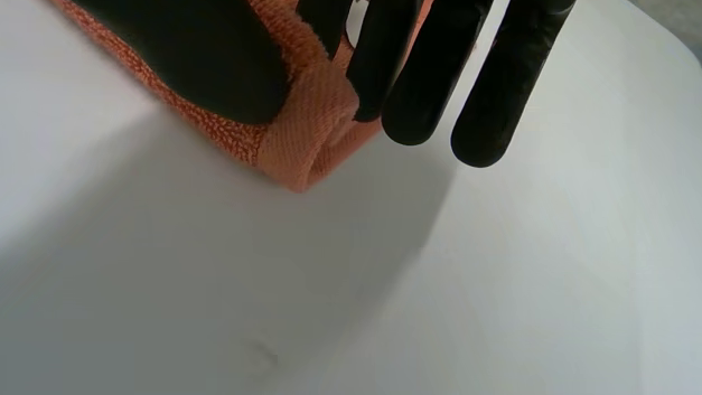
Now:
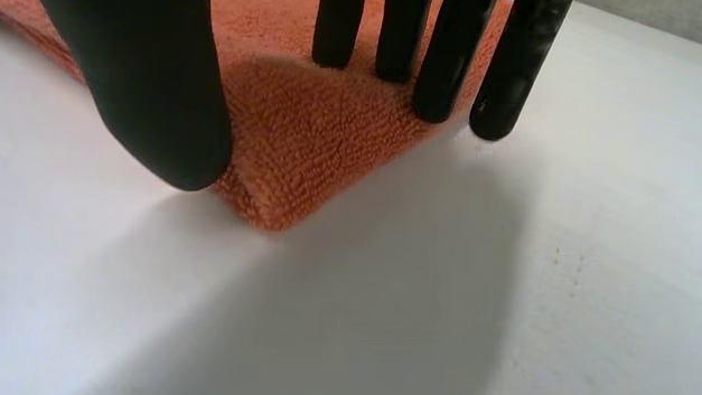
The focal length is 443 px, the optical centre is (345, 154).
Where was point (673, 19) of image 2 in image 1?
out of view
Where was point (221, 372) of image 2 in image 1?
out of view
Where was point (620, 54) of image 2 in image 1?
out of view
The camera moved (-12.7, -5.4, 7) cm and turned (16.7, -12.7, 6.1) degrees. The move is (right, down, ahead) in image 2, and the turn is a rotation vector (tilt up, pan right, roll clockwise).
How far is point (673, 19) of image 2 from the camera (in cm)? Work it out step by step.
Same point in image 1: out of view, so can't triangulate
Depth ≈ 54.5 cm
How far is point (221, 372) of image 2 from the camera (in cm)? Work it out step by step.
Same point in image 1: out of view, so can't triangulate
Depth ≈ 14.8 cm
